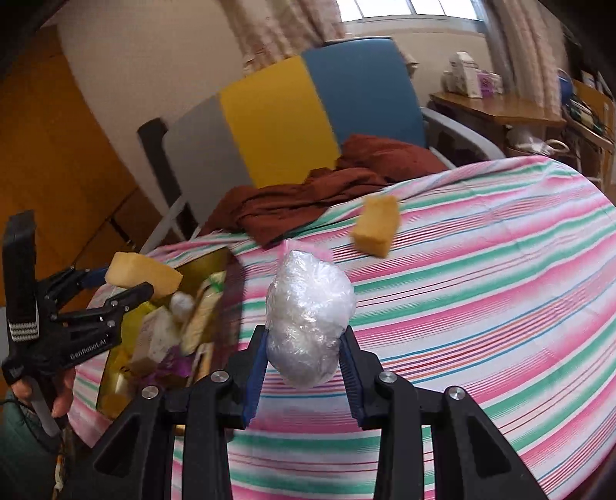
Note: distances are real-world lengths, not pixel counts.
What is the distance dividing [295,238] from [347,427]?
0.968 ft

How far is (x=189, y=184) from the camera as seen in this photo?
3.209 ft

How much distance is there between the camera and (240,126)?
0.802m

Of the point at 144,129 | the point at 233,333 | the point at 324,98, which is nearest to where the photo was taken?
the point at 233,333

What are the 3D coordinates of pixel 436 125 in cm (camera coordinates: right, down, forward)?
(47.4, -50.6, 62.6)

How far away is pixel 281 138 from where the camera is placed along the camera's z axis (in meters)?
0.814

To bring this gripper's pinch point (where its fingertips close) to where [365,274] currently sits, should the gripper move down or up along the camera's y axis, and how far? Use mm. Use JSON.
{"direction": "up", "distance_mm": 29}

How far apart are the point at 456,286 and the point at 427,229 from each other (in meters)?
0.105

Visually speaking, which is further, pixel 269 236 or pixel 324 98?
pixel 324 98

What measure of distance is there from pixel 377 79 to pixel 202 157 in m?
0.792

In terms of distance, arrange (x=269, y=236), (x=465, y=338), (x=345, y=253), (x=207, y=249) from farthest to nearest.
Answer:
(x=207, y=249)
(x=269, y=236)
(x=345, y=253)
(x=465, y=338)

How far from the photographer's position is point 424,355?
0.653 feet

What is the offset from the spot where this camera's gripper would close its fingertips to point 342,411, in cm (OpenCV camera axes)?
(3.6, 9.8, 6.2)

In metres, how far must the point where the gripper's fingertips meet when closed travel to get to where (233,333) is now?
0.174

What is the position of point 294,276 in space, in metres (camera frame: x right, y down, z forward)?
(-0.004, 0.004, 0.120)

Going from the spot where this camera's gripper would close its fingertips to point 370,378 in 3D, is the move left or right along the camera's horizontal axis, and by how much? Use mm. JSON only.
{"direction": "right", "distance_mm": 23}

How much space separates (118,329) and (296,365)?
0.137 metres

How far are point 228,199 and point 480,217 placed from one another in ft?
1.582

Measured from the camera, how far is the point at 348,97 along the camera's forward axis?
694 millimetres

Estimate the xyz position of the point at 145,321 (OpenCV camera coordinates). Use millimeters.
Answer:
(-249, 84, 309)

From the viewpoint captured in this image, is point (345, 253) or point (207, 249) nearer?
point (345, 253)

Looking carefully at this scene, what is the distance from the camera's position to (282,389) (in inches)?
8.90

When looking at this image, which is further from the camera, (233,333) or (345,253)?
(345,253)

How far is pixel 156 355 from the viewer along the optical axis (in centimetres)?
26.2

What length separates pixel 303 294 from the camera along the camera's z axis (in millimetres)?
114

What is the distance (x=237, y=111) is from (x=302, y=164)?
1.161ft

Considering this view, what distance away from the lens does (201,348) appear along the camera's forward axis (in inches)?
10.71
